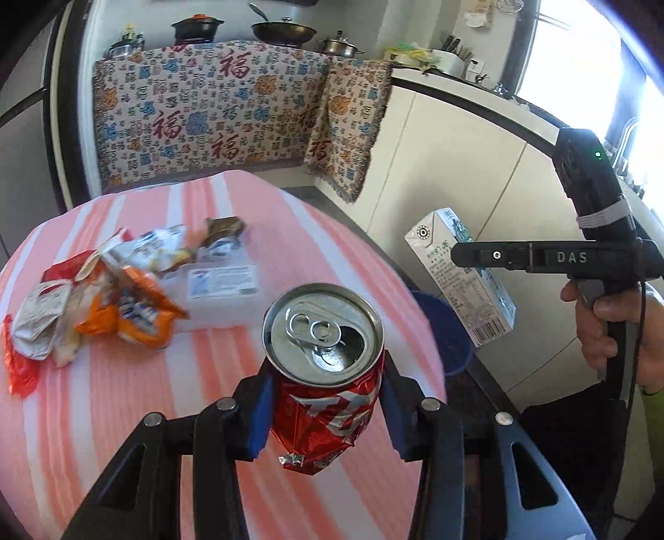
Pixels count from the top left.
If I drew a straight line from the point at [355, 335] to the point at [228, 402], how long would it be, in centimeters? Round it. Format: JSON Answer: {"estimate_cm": 6}
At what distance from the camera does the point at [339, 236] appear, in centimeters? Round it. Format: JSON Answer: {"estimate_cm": 35}
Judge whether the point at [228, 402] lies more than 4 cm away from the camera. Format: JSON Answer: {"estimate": true}
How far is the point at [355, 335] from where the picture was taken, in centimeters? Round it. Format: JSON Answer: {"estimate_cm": 10}
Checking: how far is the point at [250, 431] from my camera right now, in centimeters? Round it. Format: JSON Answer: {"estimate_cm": 7}
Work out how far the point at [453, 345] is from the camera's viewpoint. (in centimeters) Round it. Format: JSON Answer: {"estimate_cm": 63}
